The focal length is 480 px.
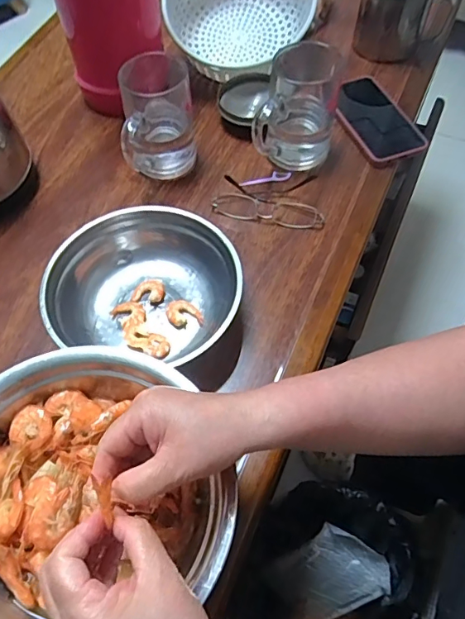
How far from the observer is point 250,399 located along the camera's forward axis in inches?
12.83

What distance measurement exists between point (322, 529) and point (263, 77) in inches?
25.39

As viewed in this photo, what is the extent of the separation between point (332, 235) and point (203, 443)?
1.176 feet

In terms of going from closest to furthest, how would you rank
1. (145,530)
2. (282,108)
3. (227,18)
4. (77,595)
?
(77,595) → (145,530) → (282,108) → (227,18)

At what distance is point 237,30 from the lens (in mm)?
772

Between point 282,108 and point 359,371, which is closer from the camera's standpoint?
point 359,371

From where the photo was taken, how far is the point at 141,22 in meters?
0.68

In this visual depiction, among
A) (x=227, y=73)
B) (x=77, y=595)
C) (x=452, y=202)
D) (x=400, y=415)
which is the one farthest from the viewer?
(x=452, y=202)

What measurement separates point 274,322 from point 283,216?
147mm

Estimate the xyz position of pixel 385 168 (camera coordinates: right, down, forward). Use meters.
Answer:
(0.193, -0.174, 0.648)

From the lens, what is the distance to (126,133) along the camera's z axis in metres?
0.57

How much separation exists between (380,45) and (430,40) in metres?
0.07

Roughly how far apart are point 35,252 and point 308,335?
1.115 ft

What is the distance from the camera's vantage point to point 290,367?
499 millimetres

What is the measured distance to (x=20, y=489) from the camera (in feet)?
1.27

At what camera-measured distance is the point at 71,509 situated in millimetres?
374

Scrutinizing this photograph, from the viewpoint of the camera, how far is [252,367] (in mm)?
498

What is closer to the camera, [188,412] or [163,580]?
[163,580]

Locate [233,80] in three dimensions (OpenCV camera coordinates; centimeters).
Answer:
(-0.1, -31.3, 71.2)

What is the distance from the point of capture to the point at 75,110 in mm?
728

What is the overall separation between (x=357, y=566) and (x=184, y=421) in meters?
0.53

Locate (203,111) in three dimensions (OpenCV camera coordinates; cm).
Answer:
(-4.4, -27.6, 72.2)

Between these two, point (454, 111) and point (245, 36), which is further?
point (454, 111)
